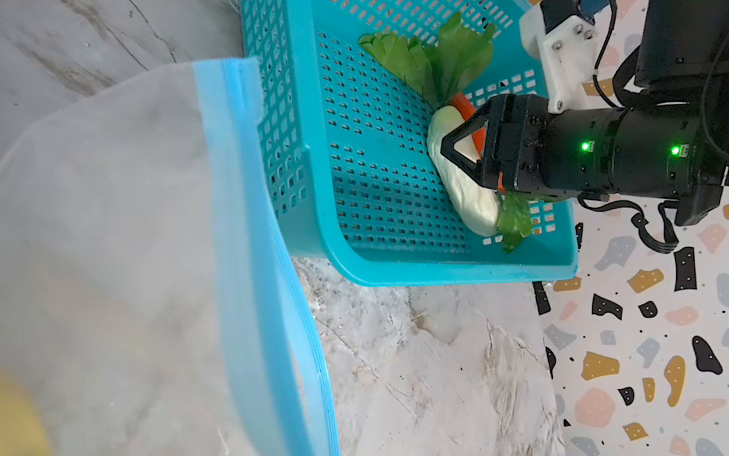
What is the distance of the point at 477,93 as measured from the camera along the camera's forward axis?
0.536m

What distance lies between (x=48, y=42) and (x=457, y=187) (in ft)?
1.075

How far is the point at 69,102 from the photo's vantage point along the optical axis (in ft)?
0.813

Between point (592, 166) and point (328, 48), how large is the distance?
0.234 metres

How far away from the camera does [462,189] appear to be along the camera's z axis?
0.446 metres

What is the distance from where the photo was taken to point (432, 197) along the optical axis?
468 mm

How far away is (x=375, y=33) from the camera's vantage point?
44.1 cm

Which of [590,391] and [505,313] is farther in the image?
[590,391]

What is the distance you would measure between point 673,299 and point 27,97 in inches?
27.10

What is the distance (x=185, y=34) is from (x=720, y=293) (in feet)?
2.107

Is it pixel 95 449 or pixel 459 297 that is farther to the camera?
pixel 459 297

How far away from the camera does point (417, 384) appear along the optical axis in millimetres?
399

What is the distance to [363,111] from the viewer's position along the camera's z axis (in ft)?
1.378

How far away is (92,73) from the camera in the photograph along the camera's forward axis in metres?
0.260

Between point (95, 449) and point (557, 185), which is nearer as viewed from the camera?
point (95, 449)

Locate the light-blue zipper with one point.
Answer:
(269, 261)

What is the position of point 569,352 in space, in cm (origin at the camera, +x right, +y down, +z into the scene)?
(31.5, 18.2, 66.1)

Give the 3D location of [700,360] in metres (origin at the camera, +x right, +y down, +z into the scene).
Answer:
(0.443, 0.164, 0.560)
